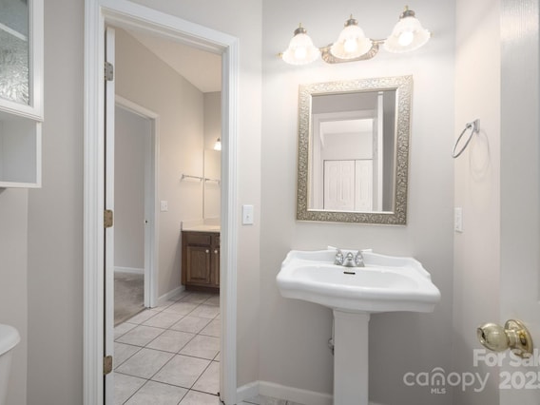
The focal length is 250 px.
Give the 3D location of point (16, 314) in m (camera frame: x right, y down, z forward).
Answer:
(-1.05, 0.46, 1.04)

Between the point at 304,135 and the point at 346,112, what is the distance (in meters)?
0.28

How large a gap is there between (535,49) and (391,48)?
3.58ft

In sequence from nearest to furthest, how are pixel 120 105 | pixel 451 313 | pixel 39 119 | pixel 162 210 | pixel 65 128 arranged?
1. pixel 39 119
2. pixel 65 128
3. pixel 451 313
4. pixel 120 105
5. pixel 162 210

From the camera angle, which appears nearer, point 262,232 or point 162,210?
point 262,232

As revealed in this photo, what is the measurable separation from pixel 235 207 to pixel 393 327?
1156 mm

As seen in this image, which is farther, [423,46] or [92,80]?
[423,46]

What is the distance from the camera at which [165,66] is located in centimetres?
299

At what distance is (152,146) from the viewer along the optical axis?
9.41ft

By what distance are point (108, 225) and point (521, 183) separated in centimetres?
158

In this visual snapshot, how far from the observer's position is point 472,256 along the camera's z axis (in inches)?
47.8

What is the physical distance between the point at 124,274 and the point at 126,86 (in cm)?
289

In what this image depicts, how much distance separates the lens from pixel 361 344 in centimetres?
124

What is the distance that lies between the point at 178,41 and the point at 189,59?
1654 mm

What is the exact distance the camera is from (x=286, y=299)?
162 centimetres

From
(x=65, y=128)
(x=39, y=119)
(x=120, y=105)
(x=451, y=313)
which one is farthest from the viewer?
(x=120, y=105)

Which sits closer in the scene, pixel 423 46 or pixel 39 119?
pixel 39 119

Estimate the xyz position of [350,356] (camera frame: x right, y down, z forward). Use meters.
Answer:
(0.39, 0.75, 1.25)

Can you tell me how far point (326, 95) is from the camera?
1.56 m

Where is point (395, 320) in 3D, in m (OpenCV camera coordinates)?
(0.72, 0.68, 1.47)

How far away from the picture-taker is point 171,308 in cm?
289

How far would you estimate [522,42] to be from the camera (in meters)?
0.49

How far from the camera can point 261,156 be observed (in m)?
1.66
